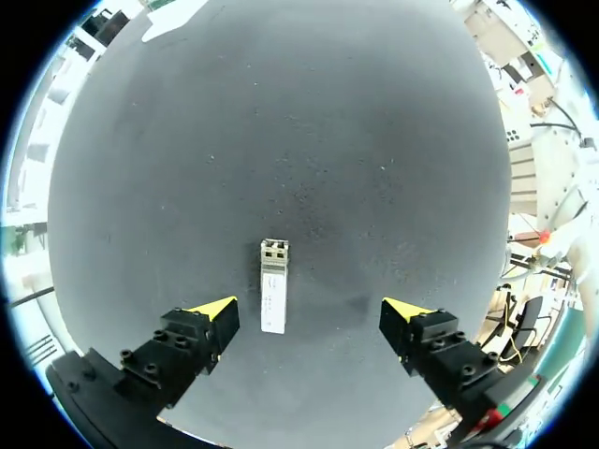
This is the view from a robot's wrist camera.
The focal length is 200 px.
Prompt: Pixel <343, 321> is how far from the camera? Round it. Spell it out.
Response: Eleven centimetres.

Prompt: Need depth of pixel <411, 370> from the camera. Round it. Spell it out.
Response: Six centimetres.

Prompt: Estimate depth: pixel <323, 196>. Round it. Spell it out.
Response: Eleven centimetres.

